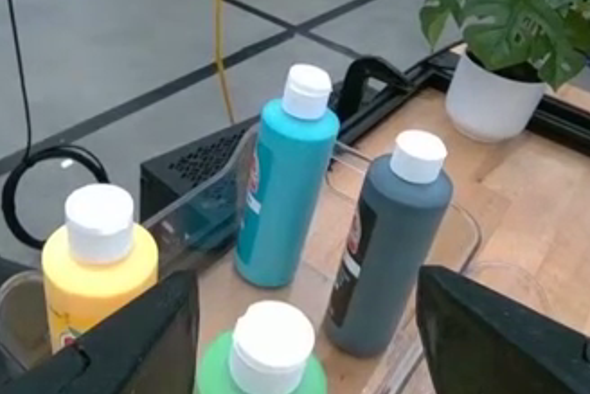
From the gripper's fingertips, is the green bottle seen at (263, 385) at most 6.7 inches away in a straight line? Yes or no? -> Yes
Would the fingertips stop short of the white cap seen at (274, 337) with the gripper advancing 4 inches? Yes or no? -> No
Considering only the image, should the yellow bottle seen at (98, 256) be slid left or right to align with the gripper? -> right
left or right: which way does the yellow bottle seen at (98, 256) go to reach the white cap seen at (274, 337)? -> right
